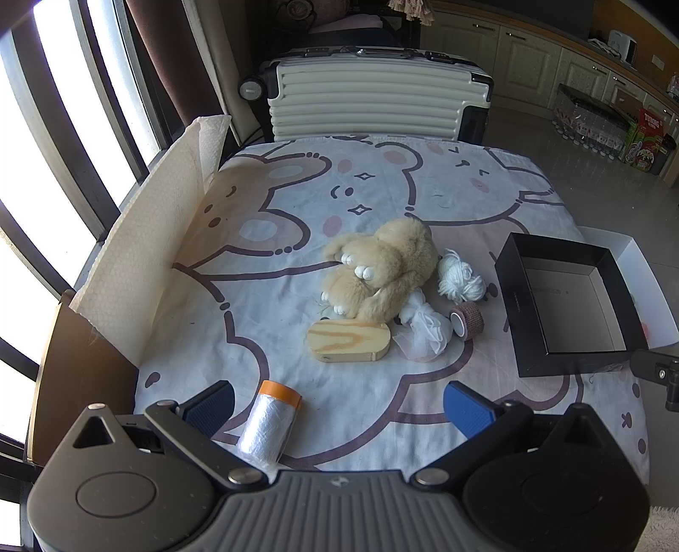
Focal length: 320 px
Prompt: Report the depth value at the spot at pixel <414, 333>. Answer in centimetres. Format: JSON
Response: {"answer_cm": 34.3}

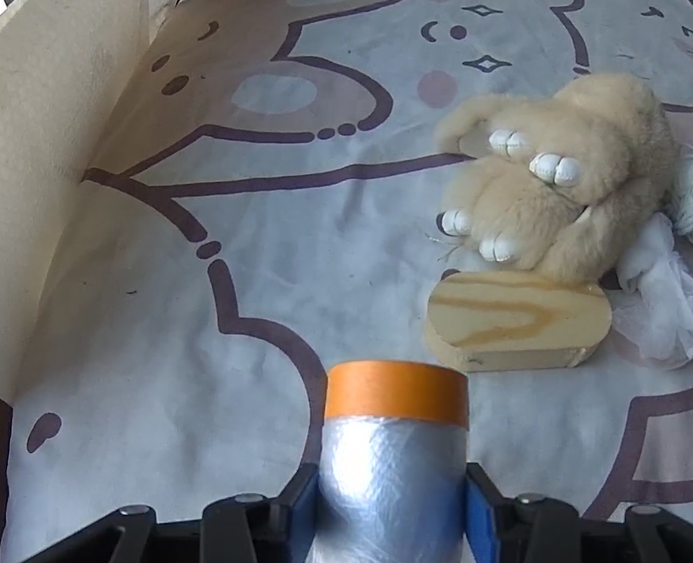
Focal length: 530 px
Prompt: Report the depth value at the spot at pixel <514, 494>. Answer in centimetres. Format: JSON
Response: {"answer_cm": 21.5}

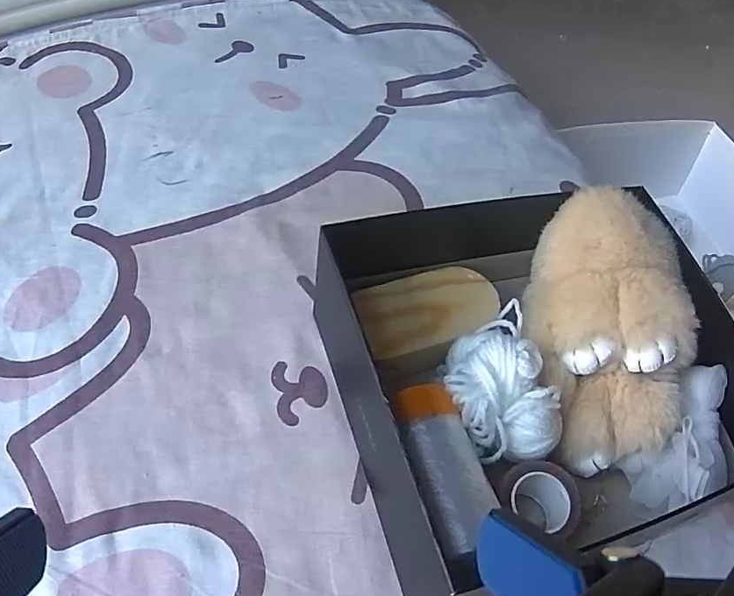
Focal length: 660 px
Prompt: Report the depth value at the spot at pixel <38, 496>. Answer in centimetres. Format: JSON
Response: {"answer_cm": 27.5}

